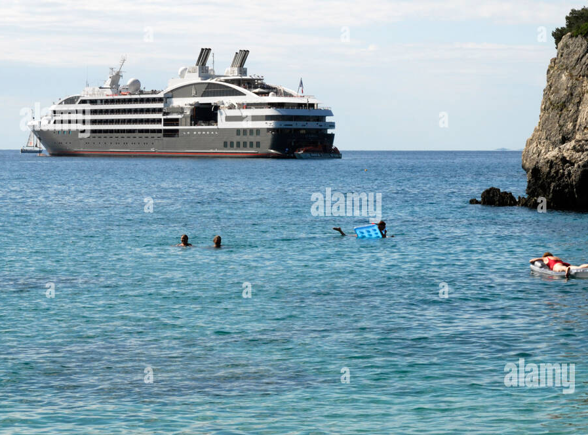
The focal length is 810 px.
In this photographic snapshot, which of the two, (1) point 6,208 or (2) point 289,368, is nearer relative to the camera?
(2) point 289,368

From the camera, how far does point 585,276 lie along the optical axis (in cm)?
2910

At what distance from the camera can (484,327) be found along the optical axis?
21.2 m

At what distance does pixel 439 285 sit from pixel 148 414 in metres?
16.4

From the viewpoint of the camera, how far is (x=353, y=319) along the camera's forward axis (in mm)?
22659

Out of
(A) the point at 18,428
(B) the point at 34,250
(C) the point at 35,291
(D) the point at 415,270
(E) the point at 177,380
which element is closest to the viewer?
(A) the point at 18,428

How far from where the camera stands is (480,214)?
58.7 metres

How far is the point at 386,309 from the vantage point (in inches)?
952

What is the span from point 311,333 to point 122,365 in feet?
17.1

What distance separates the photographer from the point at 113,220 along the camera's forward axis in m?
55.4

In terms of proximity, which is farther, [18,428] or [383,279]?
[383,279]

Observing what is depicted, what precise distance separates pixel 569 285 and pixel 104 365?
1740cm

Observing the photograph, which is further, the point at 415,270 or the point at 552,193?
the point at 552,193

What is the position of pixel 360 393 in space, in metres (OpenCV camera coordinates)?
(1.27, 3.38, 15.40)

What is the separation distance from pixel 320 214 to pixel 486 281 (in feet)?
104

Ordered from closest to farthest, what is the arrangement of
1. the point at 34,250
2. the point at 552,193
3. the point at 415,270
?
the point at 415,270 < the point at 34,250 < the point at 552,193

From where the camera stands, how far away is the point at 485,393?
1510 centimetres

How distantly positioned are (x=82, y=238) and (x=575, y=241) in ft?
85.9

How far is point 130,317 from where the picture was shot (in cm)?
2315

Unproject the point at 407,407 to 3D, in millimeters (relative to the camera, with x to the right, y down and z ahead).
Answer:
(2056, 3440, 14462)

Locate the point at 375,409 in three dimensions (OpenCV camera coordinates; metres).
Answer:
(1.47, 3.46, 14.43)

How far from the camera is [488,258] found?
117 feet

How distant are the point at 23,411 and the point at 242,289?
14172 millimetres
